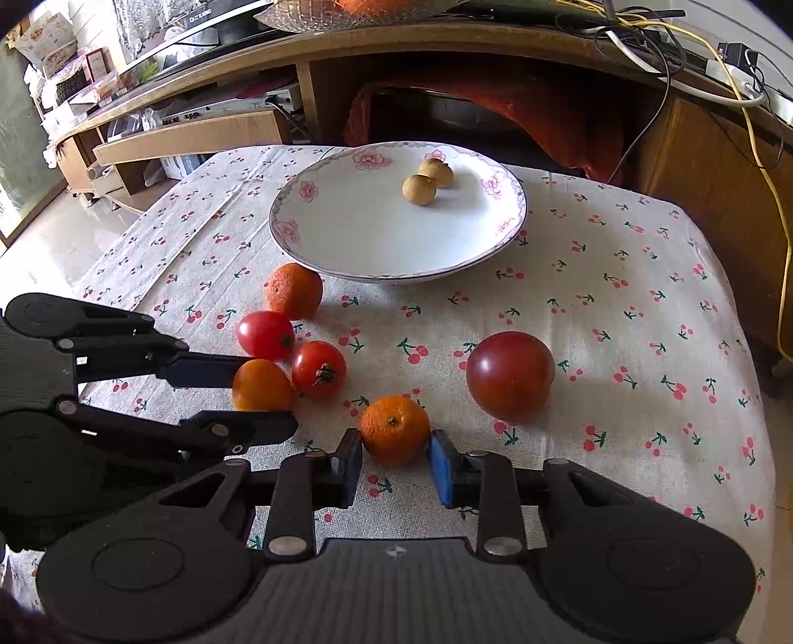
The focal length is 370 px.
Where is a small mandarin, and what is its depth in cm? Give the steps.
Location: (393, 428)
Opposite edges: (383, 396), (408, 463)
Size in the image = √((408 − 383)² + (463 − 396)²) = 72 px
Real size ≈ 2.9 cm
Depth = focal length × real size ÷ size in the image = 370 × 2.9 ÷ 72 = 14.9 cm
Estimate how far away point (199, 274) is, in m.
0.259
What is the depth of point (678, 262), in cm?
22.5
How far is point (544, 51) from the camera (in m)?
0.233
